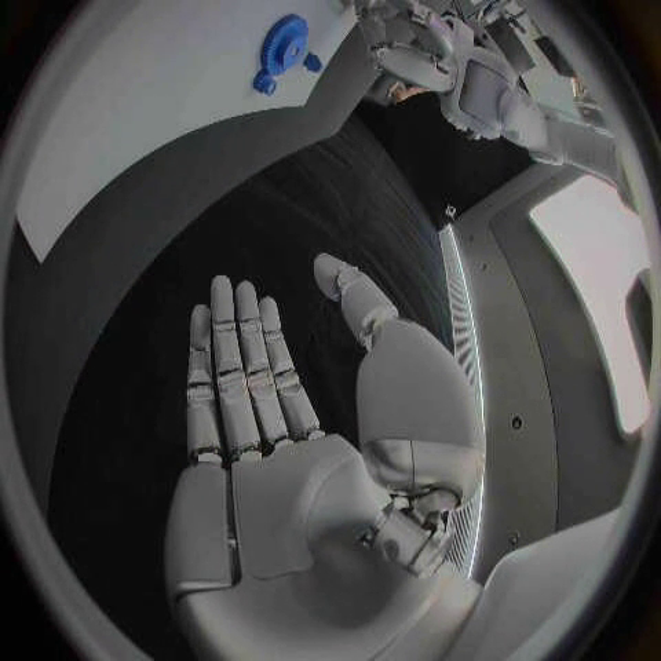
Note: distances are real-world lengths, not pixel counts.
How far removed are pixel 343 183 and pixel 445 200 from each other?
8.909 ft

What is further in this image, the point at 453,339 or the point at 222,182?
the point at 453,339

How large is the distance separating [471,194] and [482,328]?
232.4 centimetres

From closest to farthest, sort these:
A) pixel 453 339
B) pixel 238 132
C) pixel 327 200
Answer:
pixel 238 132, pixel 327 200, pixel 453 339

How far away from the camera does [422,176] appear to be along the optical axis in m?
2.535

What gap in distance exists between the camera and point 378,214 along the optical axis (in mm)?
1318

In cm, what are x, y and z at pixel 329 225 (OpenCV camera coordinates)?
(1.9, -42.7, 89.1)

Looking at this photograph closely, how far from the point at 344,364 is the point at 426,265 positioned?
1549mm

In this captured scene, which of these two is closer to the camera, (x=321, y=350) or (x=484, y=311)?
(x=321, y=350)

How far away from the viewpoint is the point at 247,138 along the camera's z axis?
200 millimetres

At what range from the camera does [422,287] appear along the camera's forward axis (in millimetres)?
1430

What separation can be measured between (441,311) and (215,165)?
1923mm

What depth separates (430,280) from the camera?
1.654m

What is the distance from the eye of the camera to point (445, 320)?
1.640 m

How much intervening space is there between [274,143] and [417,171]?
334.7 cm

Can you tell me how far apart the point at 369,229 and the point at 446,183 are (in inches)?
108.04

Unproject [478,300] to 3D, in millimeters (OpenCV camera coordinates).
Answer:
(1914, -289, 1859)

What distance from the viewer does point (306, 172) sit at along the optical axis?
929mm

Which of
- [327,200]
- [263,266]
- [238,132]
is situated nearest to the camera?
[238,132]

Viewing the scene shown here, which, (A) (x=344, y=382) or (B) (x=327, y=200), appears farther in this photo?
(B) (x=327, y=200)

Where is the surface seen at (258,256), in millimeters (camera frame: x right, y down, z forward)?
(-235, -202, 599)

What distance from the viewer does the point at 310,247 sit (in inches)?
29.98

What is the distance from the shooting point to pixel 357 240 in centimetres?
100.3
